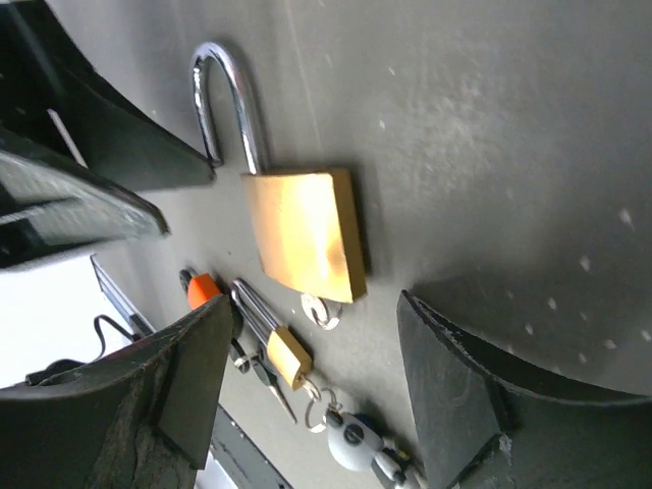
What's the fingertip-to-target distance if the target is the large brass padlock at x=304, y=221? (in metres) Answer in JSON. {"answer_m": 0.031}
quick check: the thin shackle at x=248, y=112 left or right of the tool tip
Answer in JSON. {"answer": "left"}
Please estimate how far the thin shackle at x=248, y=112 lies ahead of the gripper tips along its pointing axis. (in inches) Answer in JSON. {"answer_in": 3.3}
